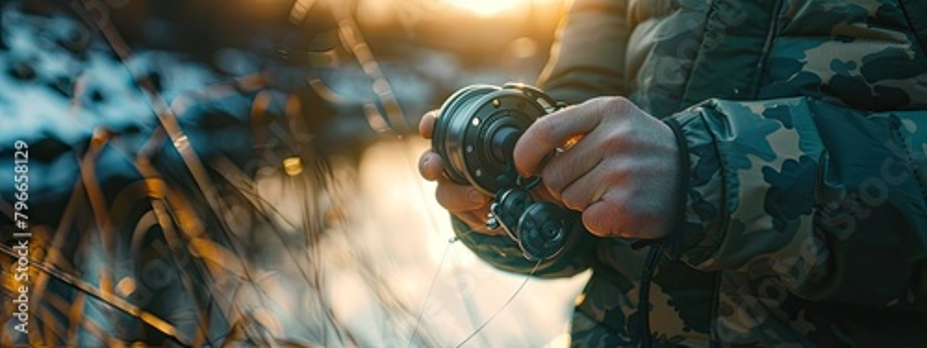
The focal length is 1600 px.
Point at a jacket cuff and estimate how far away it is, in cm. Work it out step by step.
Pixel: (696, 189)
Endpoints: (696, 106), (696, 263)
Apparent span = 263 - 106 = 157 px
Real span: about 11.0 cm
Depth = focal length * real span / apparent span = 1600 * 11.0 / 157 = 112.1 cm
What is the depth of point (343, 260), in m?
1.282
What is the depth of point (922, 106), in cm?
116.8
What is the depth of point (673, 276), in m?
1.261
